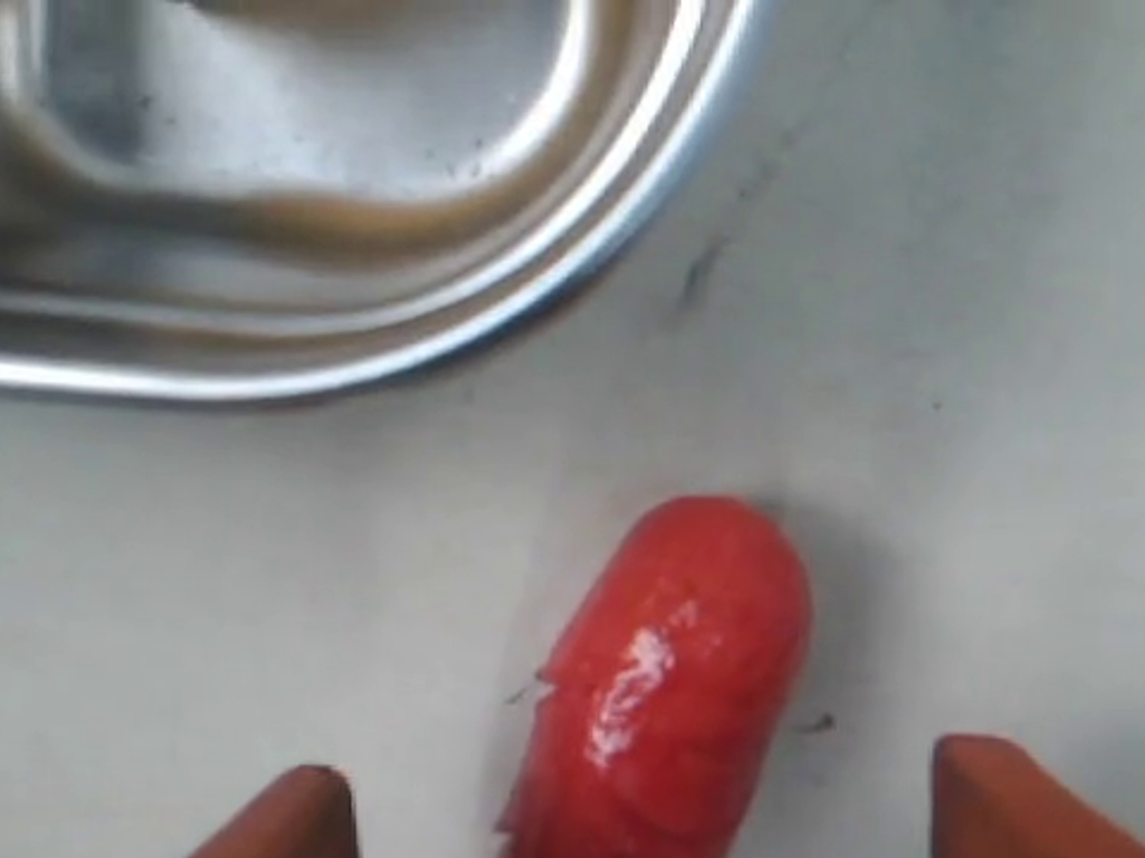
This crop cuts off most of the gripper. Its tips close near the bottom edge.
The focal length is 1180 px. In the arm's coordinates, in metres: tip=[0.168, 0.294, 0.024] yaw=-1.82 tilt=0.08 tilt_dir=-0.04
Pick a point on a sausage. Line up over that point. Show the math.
Sausage: at (646, 811)
Going straight down, the gripper lands at: (654, 819)
Gap right in the picture ≈ -0.001 m
Gap up in the picture ≈ 0.001 m
Picture right, in the arm's axes = (cos(yaw), sin(yaw)) = (cos(-1.82), sin(-1.82)) = (-0.247, -0.969)
Picture up, in the arm's axes = (-sin(yaw), cos(yaw)) = (0.969, -0.247)
Move = gap right × picture right + gap up × picture up = -0.001 × (-0.247, -0.969) + 0.001 × (0.969, -0.247) = (0.001, 0.001) m
Target = tip + move = (0.168, 0.294) + (0.001, 0.001) = (0.169, 0.295) m
Distance to move = √(0.001² + 0.001²) = 0.001 m
Lined up before the move (within 0.02 m)? 0.001 < 0.02, so yes
